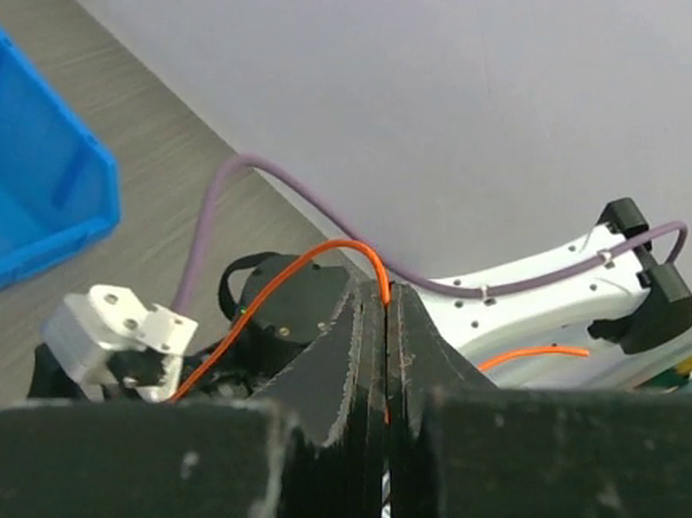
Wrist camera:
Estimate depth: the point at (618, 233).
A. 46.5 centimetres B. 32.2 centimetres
A. 46.5 centimetres
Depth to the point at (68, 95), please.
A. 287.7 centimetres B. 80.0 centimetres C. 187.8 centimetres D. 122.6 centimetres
B. 80.0 centimetres
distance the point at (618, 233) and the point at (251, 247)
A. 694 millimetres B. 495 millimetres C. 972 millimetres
B. 495 millimetres
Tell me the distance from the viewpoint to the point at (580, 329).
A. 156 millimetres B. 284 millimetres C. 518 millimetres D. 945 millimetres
C. 518 millimetres
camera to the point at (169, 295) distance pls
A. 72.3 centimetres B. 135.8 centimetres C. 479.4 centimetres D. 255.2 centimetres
A. 72.3 centimetres
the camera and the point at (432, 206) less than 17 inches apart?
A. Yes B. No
B. No
